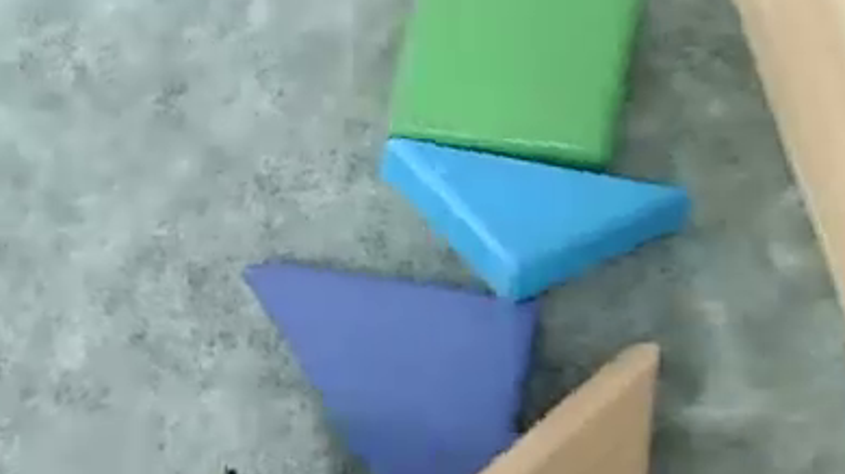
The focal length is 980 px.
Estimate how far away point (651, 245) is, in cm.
14.2
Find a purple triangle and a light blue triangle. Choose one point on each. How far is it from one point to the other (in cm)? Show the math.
Purple triangle: pixel (414, 369), depth ≈ 13.8 cm
Light blue triangle: pixel (531, 224), depth ≈ 13.4 cm
Offset across the image ≈ 2.5 cm
Depth offset = 13.8 - 13.4 = 0.4 cm
Distance = √(offset across the image² + depth offset²) = √(2.5² + 0.4²) = 2.5 cm
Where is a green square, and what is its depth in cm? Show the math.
Pixel: (521, 29)
Edges: (410, 23), (627, 60)
Size in pixels = √((627 - 410)² + (60 - 23)²) = 220 px
Real size ≈ 3.1 cm
Depth = focal length × real size / size in pixels = 980 × 3.1 / 220 = 13.8 cm
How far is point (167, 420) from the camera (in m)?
0.146
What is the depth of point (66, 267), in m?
0.151
